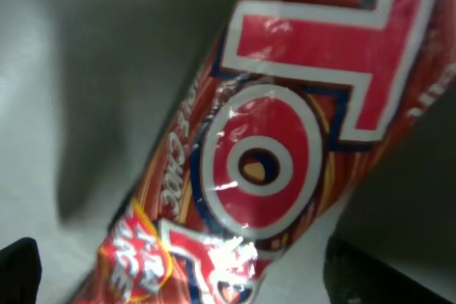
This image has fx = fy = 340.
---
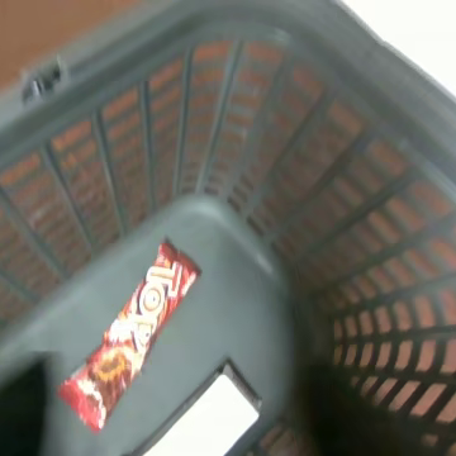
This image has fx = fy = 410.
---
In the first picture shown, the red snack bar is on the right.
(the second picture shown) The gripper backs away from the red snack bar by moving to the right.
